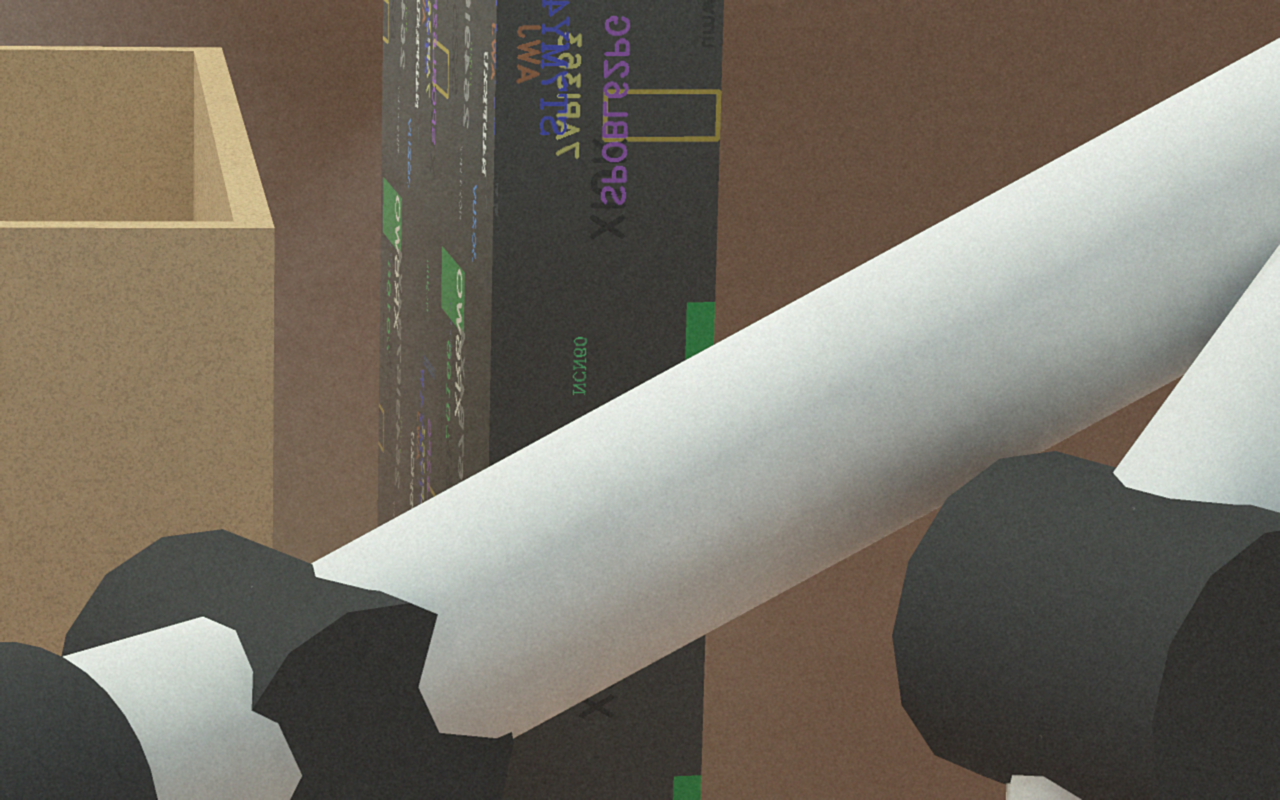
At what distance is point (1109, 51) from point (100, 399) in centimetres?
232.2

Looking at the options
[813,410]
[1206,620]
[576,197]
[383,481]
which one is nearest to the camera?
[1206,620]

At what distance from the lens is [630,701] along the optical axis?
88.7 centimetres

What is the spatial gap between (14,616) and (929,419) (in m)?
0.22

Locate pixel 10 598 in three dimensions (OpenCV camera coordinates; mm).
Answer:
(-125, 40, 782)

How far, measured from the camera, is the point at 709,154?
0.86 metres

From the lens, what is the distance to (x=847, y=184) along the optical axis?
2.33m

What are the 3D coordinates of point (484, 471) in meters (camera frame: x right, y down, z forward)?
(-0.027, 0.012, 0.680)

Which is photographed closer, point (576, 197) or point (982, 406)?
point (982, 406)

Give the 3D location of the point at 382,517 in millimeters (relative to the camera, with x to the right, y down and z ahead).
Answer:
(-69, 32, 1053)

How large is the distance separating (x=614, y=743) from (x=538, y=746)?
0.02 metres

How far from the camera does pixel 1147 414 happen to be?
5.563 ft

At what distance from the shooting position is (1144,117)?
2.219 ft

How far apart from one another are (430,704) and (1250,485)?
0.14 m

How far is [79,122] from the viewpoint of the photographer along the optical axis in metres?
1.06

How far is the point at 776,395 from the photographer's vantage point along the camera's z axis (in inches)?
26.07

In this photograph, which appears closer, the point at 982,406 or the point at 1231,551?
the point at 1231,551

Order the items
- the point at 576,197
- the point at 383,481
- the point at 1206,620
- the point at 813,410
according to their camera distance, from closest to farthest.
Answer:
1. the point at 1206,620
2. the point at 813,410
3. the point at 576,197
4. the point at 383,481

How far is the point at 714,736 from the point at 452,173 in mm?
336

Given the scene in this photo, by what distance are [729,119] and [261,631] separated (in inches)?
77.12

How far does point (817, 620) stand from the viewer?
1344 mm

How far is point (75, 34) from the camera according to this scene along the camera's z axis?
297.6cm
